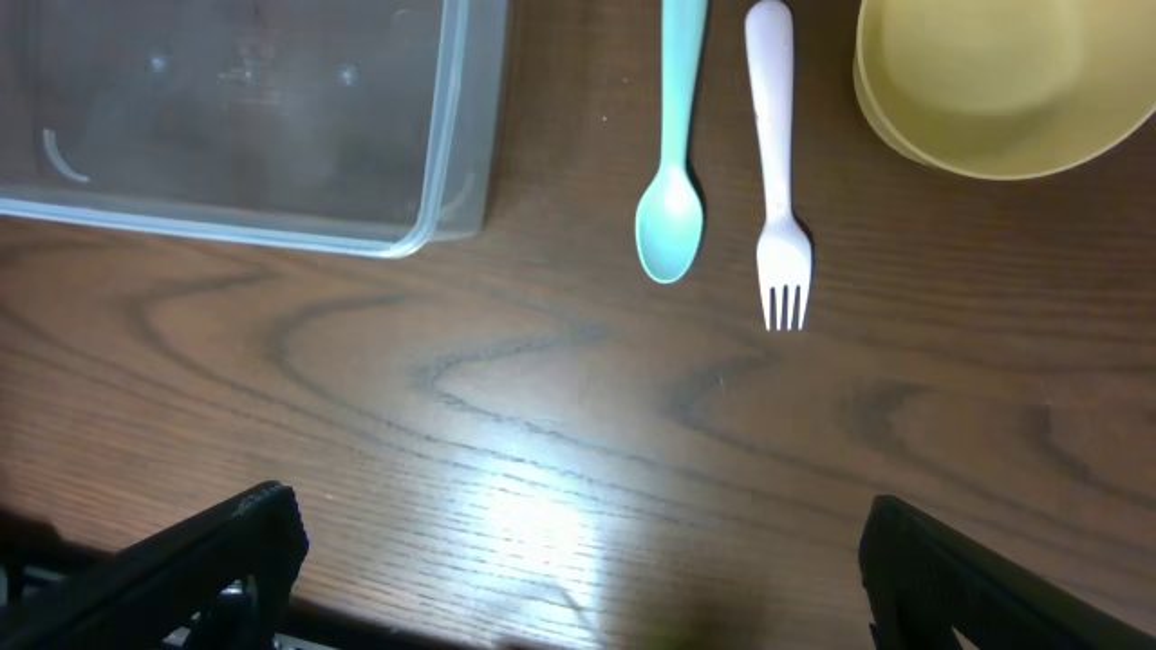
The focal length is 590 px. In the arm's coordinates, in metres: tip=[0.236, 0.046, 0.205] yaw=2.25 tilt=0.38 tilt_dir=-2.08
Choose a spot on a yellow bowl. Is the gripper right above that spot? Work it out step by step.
Yellow bowl: pixel (1005, 83)
Where the gripper would land: (635, 356)
Offset right in the picture ≈ 0.169 m
Offset up in the picture ≈ 0.132 m
Picture right, in the arm's axes = (cos(yaw), sin(yaw)) = (cos(2.25), sin(2.25)) = (-0.628, 0.778)
Picture up, in the arm's axes = (-sin(yaw), cos(yaw)) = (-0.778, -0.628)
Move = offset right × picture right + offset up × picture up = 0.169 × (-0.628, 0.778) + 0.132 × (-0.778, -0.628) = (-0.209, 0.049) m
Goal = tip + move = (0.236, 0.046) + (-0.209, 0.049) = (0.027, 0.095) m
Distance to move = √((-0.209)² + 0.049²) = 0.215 m
Lined up (within 0.02 m)? 0.215 ≥ 0.02, so no
